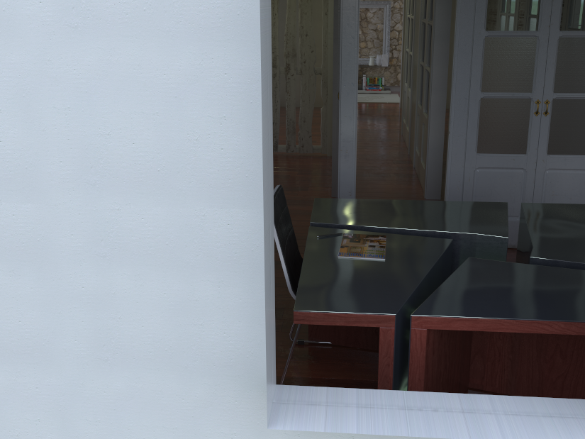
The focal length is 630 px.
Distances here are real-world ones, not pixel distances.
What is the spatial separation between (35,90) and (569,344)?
8.12 feet

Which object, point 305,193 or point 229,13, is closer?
point 229,13

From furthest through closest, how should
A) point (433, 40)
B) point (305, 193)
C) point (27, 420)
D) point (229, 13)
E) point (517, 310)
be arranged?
point (305, 193)
point (433, 40)
point (517, 310)
point (27, 420)
point (229, 13)

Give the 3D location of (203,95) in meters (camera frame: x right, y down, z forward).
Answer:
(-0.24, -0.34, 1.70)

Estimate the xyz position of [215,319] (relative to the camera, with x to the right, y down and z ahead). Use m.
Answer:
(-0.23, 0.30, 1.93)

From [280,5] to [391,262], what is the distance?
332 inches

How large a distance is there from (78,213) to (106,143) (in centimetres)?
24

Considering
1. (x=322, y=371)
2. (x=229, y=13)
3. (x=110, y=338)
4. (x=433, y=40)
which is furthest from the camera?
(x=433, y=40)

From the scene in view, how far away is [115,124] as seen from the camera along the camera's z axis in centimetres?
176

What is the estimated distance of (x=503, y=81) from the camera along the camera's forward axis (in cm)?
439

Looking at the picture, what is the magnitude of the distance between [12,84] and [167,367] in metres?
0.96

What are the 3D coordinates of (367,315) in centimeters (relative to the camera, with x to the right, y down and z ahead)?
(29, 37, 247)

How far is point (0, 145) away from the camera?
1807 millimetres

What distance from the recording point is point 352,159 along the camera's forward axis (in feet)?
15.3

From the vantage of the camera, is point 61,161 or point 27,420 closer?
point 61,161

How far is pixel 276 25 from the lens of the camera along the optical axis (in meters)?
7.13

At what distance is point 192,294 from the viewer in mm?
1912

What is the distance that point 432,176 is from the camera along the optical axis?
587 centimetres

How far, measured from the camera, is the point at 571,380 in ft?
9.70

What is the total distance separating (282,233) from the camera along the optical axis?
9.90 ft

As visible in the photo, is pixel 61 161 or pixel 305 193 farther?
pixel 305 193

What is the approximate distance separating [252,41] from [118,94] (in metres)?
0.41

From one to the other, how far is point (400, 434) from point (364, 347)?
170cm
